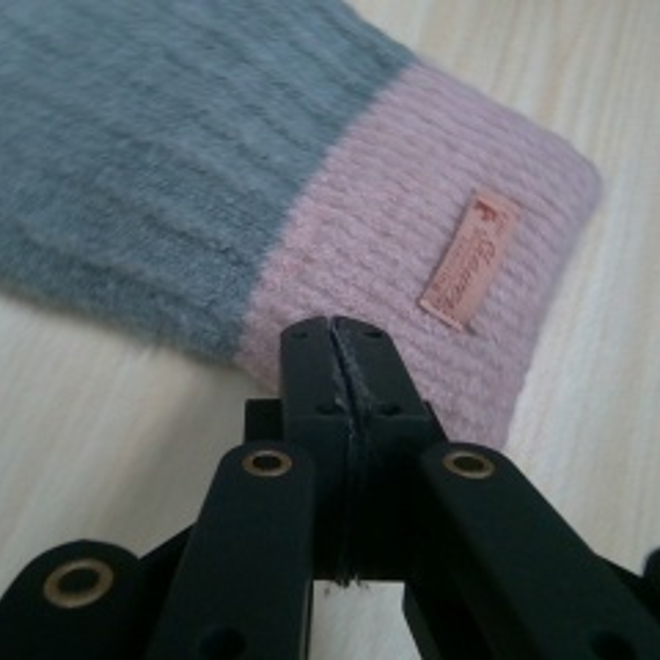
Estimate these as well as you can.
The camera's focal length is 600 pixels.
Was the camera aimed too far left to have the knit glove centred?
No

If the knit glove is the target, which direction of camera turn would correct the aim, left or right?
Left

